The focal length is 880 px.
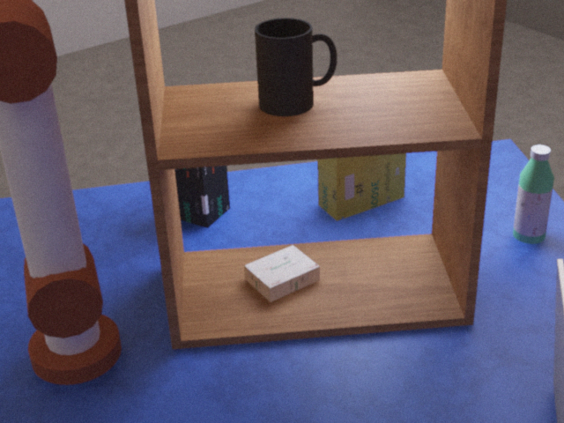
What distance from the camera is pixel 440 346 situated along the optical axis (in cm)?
128.0

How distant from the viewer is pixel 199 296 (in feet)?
4.52

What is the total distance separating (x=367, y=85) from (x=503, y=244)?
0.40 meters

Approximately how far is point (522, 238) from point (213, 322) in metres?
0.55

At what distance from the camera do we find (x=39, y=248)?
1147mm

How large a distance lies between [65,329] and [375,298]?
0.47 meters

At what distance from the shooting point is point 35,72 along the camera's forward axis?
1008 millimetres

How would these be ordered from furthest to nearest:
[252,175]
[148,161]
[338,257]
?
[252,175] → [338,257] → [148,161]

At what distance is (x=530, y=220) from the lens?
57.75 inches

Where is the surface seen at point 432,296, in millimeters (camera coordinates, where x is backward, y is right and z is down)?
(-1356, 233, 132)

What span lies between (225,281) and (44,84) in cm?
50.3

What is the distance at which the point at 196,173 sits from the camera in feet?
4.97

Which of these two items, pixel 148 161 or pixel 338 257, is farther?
pixel 338 257

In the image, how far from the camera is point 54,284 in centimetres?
115.8

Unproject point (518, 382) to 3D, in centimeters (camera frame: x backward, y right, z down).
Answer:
(-121.0, 32.8, 23.8)

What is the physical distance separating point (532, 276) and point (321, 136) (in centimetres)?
47.6

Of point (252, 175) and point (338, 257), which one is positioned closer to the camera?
point (338, 257)

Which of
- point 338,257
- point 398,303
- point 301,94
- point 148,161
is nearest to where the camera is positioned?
point 148,161

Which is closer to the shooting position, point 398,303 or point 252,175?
point 398,303

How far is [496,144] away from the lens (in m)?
1.79

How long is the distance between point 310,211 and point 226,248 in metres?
0.20

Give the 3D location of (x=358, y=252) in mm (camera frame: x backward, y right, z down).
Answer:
(-1463, 127, 68)

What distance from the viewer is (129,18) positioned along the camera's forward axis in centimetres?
102.7
